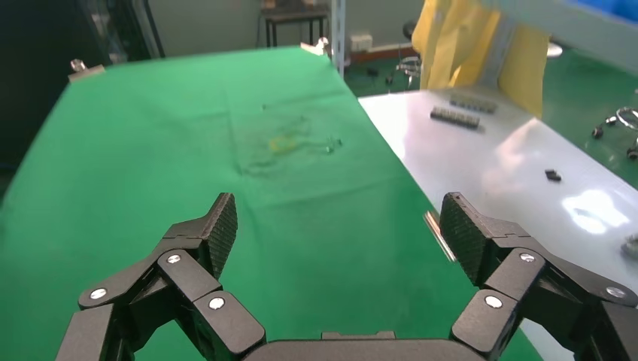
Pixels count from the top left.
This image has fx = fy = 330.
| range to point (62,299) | 339 mm. |
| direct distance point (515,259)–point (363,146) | 442 mm. |
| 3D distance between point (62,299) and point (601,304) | 435 mm. |
